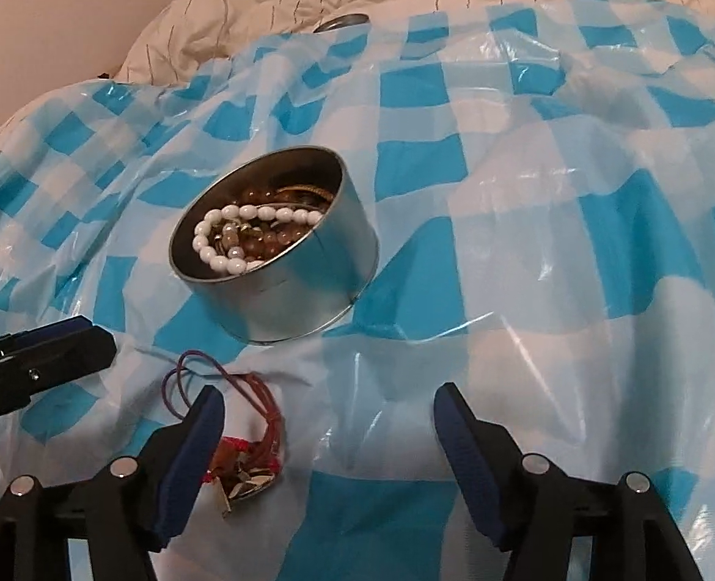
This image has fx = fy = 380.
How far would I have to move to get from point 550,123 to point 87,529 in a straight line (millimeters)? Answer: approx. 226 millimeters
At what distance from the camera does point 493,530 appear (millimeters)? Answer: approx. 64 millimeters
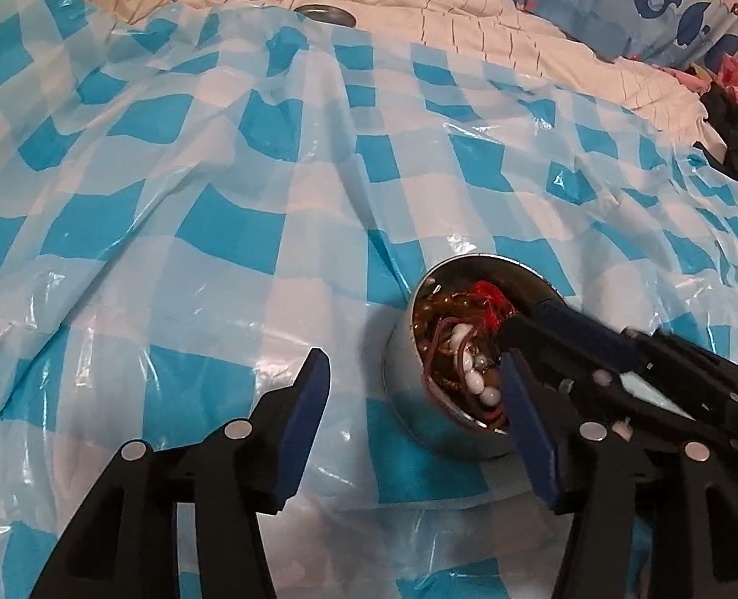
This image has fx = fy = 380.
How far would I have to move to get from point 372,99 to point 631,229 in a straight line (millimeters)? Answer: approx. 281 millimeters
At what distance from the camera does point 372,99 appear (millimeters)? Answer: approx. 336 millimeters
